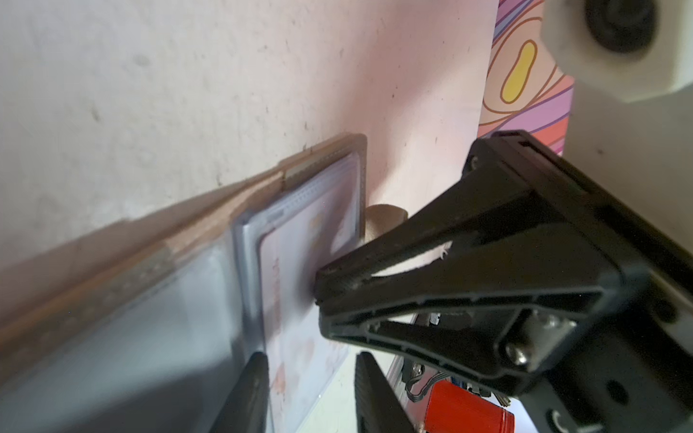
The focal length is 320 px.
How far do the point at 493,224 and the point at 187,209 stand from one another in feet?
0.333

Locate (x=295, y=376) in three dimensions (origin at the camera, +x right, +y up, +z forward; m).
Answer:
(-0.020, -0.056, 0.125)

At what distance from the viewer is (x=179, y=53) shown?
5.6cm

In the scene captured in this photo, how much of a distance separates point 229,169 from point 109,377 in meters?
0.047

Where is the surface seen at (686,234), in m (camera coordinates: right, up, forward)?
(0.092, -0.004, 0.100)

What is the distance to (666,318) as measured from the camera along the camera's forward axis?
0.325ft

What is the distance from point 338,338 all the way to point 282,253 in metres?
0.037

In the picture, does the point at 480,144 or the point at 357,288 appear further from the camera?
the point at 480,144

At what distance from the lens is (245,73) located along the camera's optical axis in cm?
7.2

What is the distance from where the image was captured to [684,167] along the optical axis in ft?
0.299

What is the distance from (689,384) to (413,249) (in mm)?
74

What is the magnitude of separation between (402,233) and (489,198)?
0.033 m

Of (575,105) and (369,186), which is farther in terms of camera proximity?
(369,186)

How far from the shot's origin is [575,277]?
0.095m

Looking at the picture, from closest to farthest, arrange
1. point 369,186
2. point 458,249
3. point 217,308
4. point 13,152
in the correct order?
point 13,152 → point 217,308 → point 458,249 → point 369,186

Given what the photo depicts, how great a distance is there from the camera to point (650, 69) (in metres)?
0.070

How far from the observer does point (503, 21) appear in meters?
0.542

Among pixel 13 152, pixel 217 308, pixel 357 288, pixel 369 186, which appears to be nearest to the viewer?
pixel 13 152

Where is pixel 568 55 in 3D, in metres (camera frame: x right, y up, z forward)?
(0.056, 0.039, 0.086)

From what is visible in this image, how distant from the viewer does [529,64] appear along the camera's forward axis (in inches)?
21.78

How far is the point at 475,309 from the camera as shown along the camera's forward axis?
10.3 cm
